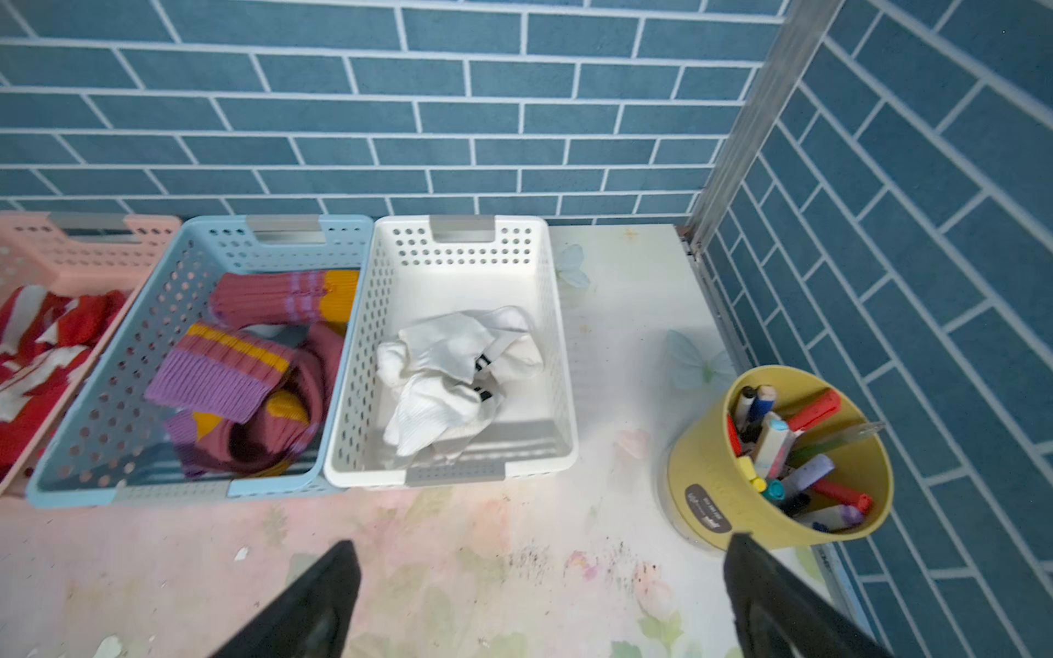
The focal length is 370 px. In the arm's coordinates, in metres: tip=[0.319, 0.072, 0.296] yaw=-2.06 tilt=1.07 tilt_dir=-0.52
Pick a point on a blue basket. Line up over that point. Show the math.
Blue basket: at (107, 460)
Spot straight below the gripper: (514, 599)
Error right in the image ≈ -0.362 m
Error up in the image ≈ 0.091 m
Image right, in the arm's axes = (cos(yaw), sin(yaw)) = (cos(-2.06), sin(-2.06)) = (-0.470, -0.883)
Image up, in the arm's axes = (-sin(yaw), cos(yaw)) = (0.883, -0.470)
Move = error right * image right + error up * image up = -0.362 * (-0.470, -0.883) + 0.091 * (0.883, -0.470) = (0.250, 0.277) m
Target = tip + move = (0.319, 0.072) + (0.250, 0.277) = (0.569, 0.349) m
Distance to move = sqrt(0.250^2 + 0.277^2) = 0.373 m
Already lined up (within 0.02 m)? 0.373 >= 0.02, so no
